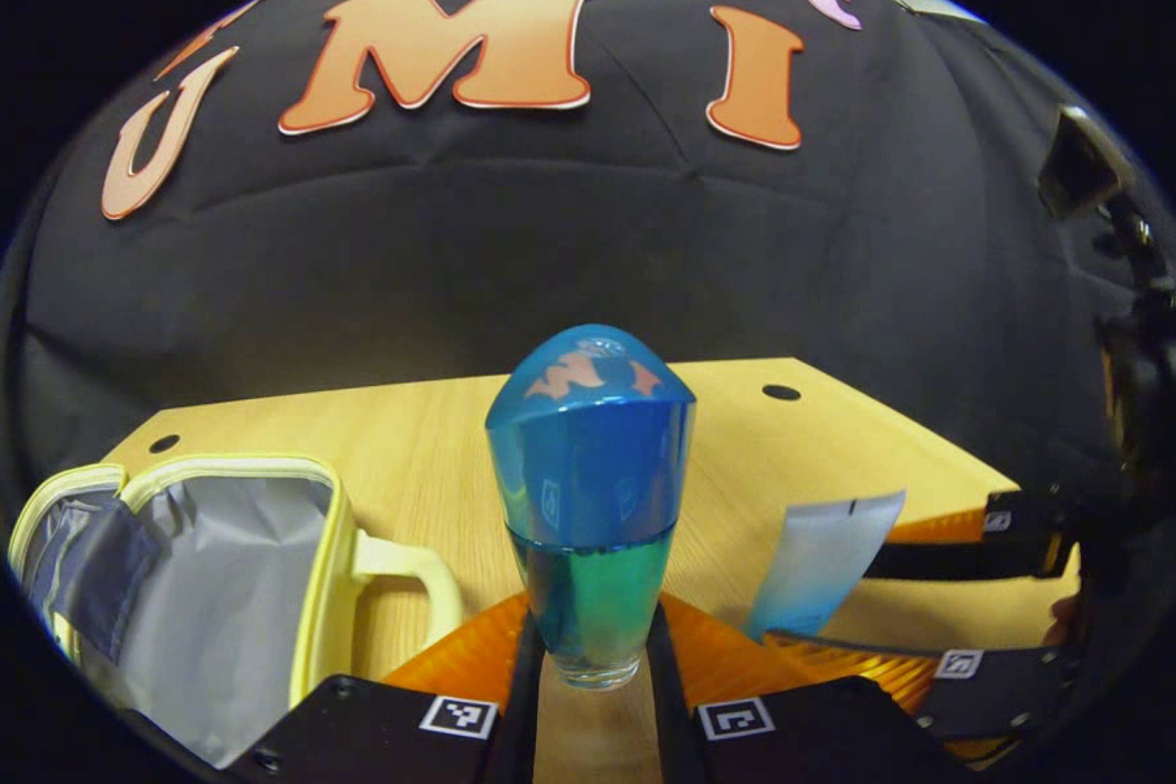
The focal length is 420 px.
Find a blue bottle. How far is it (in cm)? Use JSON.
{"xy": [591, 414], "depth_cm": 6.7}
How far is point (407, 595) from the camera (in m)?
0.234
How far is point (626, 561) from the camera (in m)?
0.084
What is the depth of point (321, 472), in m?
0.240
